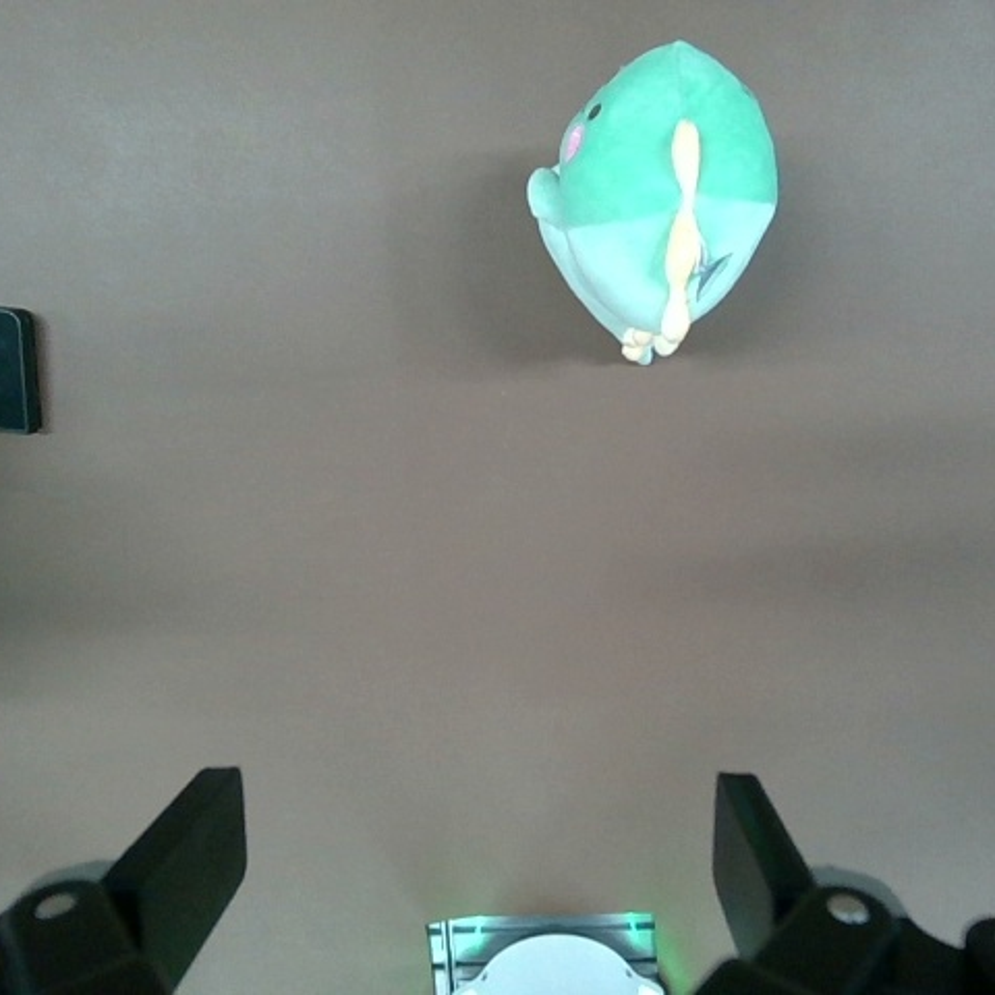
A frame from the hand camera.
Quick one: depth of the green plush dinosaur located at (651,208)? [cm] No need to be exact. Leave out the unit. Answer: 35
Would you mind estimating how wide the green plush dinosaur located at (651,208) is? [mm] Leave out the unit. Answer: 105
